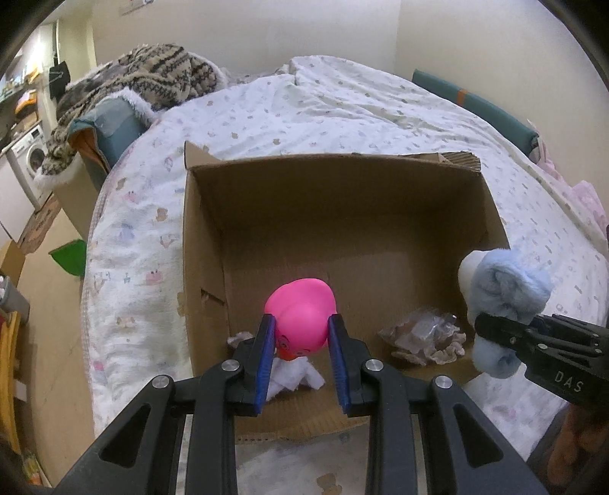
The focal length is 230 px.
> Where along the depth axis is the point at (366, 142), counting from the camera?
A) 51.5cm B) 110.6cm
A
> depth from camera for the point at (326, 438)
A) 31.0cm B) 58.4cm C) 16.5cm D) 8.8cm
C
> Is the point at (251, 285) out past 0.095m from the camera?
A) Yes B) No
A
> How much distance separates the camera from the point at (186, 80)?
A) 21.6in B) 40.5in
A
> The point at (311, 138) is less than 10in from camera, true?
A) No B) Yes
A
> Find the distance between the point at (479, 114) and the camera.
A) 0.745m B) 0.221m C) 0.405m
A
